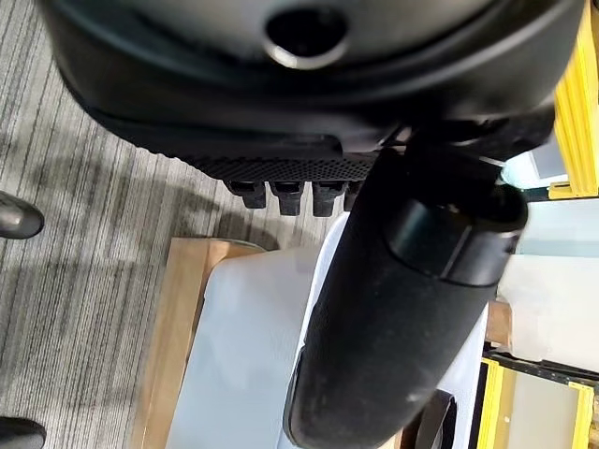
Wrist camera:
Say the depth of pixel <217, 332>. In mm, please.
About 377 mm.
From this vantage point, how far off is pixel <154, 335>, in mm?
About 520 mm.
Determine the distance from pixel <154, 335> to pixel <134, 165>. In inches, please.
About 12.1 in.
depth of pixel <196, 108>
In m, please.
About 0.051 m.
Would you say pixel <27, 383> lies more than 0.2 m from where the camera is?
Yes.
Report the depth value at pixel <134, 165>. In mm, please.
About 497 mm.
